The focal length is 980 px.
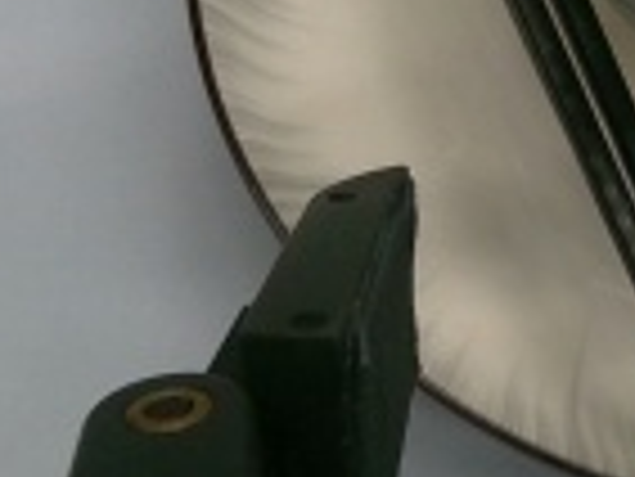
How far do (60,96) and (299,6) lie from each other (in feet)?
0.147

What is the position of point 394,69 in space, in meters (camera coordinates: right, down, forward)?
(0.014, -0.031, 0.178)

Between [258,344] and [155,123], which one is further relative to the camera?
[155,123]

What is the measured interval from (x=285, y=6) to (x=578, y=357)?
3.08 inches

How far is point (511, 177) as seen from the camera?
174 millimetres

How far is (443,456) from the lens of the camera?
0.539ft

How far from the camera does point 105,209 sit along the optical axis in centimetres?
17.7

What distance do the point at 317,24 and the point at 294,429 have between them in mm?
110

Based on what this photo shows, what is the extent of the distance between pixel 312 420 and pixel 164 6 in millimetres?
125

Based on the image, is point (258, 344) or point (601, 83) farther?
point (601, 83)

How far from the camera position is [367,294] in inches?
3.28

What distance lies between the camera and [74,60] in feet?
0.605

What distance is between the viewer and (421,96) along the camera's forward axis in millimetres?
177

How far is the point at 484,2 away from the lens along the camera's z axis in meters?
0.183

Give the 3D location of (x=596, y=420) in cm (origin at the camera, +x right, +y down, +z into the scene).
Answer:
(4.3, 2.8, 14.7)

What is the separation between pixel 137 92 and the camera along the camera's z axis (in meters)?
0.183
